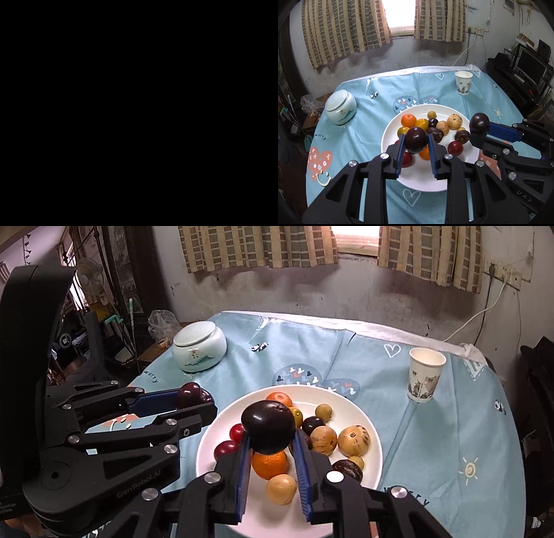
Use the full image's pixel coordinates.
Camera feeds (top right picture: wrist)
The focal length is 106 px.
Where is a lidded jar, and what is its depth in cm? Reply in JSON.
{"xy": [341, 107], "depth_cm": 29.1}
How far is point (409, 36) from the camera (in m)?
0.77
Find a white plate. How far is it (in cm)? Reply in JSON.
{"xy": [388, 137], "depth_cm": 26.9}
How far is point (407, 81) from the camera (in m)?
0.47
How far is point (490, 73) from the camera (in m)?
1.02
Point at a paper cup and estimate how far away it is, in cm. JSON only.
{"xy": [463, 82], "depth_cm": 36.1}
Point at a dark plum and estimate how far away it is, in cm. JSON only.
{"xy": [416, 142], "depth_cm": 10.3}
